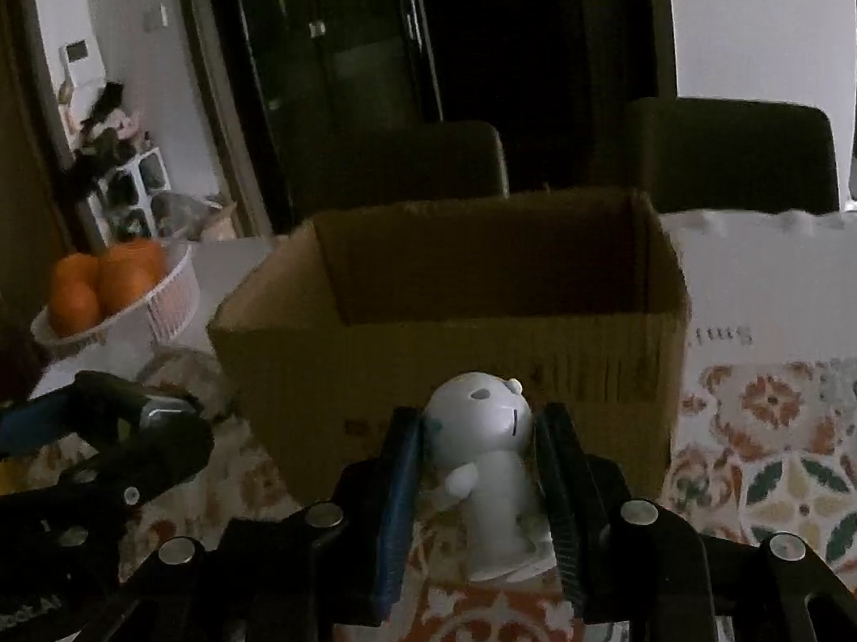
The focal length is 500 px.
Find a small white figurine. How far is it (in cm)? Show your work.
Location: (477, 415)
Edge pixels: (441, 484), (528, 471)
Apparent size = √((528 - 441)² + (484 - 471)²) = 88 px
True size ≈ 1.9 cm
Depth = focal length · true size / apparent size = 500 · 1.9 / 88 = 10.8 cm
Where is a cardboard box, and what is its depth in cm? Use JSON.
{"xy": [562, 291], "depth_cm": 34.1}
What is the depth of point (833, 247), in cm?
47.2
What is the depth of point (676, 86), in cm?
121.2
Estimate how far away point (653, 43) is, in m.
1.175
